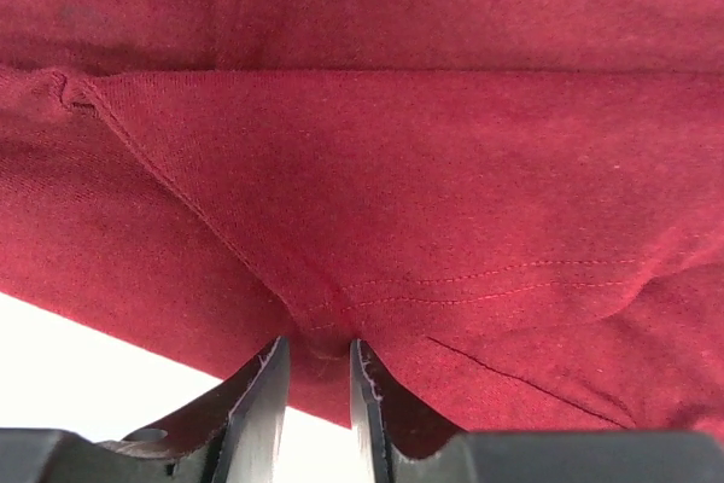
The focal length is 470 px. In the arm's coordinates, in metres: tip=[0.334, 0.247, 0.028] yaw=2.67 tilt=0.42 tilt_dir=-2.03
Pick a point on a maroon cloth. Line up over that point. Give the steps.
Maroon cloth: pixel (476, 187)
Where the gripper would land: (318, 348)
Error right in the picture ~ 0.042 m
Error up in the picture ~ 0.053 m
Picture right, in the arm's axes = (cos(yaw), sin(yaw)) = (cos(2.67), sin(2.67)) = (-0.891, 0.454)
Picture up, in the arm's axes = (-sin(yaw), cos(yaw)) = (-0.454, -0.891)
Move = error right * picture right + error up * picture up = 0.042 * (-0.891, 0.454) + 0.053 * (-0.454, -0.891) = (-0.061, -0.028) m
Target = tip + move = (0.334, 0.247) + (-0.061, -0.028) = (0.273, 0.219) m
Length of the move = sqrt((-0.061)**2 + (-0.028)**2) = 0.067 m
Already lined up (within 0.02 m)? 0.067 >= 0.02, so no
